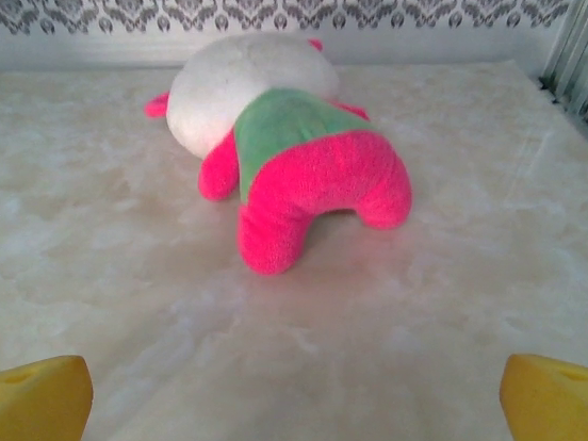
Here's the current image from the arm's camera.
* **pixel 77,146 vs pixel 521,435 nearer:** pixel 521,435
* **sensor-to-pixel 478,168 distance:** 32 cm
* **sensor-to-pixel 17,68 distance:** 45 cm
* **camera depth of pixel 586,423:** 7 cm
* **camera depth of pixel 549,290:** 24 cm
* **pixel 545,127 depth value:** 36 cm
* **spatial distance pixel 545,127 to pixel 586,423:** 35 cm
